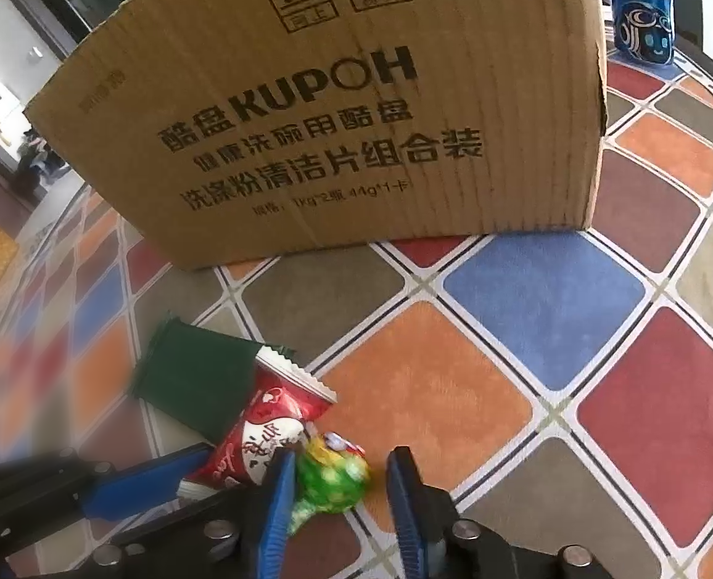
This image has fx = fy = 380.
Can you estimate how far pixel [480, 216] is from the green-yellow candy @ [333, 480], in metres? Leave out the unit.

0.12

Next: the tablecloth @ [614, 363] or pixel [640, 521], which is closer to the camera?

pixel [640, 521]

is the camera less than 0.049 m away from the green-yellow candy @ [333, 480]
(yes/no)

no

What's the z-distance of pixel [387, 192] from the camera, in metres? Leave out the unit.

0.15

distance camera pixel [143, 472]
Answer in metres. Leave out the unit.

0.11

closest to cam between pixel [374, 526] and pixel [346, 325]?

pixel [374, 526]

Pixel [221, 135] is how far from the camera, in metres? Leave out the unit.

0.13

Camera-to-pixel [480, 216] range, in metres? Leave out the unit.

0.15

